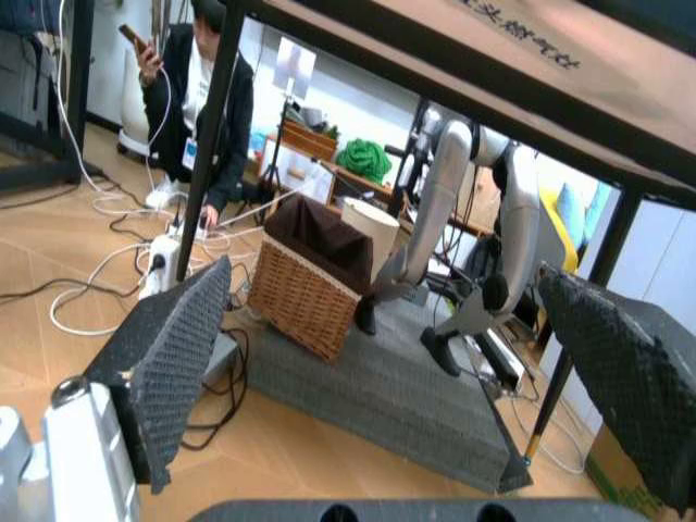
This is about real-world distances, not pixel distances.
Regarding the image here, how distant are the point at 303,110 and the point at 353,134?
444 mm

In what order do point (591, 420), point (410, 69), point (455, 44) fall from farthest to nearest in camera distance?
point (591, 420) > point (410, 69) > point (455, 44)

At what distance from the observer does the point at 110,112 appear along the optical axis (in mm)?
2518

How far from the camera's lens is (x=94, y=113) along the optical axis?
2515 millimetres

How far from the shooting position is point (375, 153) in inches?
90.55

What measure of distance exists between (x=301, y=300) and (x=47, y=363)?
0.608m

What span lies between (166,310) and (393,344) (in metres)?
1.199

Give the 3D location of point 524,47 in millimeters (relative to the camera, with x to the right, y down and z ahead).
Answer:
(241, -215, 469)

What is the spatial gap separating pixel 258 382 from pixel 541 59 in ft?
2.798

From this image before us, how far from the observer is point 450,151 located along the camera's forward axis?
3.282 ft

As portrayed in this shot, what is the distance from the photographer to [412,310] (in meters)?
1.575

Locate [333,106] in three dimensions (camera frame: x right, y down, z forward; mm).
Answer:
(-83, -824, 2494)

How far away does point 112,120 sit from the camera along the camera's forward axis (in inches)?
99.47

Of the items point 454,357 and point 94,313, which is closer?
point 94,313

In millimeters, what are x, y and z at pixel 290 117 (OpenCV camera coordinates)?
(-345, -684, 2243)

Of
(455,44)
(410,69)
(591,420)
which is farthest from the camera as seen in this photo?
(591,420)

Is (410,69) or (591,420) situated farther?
(591,420)

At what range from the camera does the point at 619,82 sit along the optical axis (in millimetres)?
449

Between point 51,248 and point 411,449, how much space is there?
1.259 meters

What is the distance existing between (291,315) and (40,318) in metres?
0.652

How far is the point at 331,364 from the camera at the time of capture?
100.6 centimetres

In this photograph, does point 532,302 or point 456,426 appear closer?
point 456,426

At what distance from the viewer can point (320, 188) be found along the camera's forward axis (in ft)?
7.454
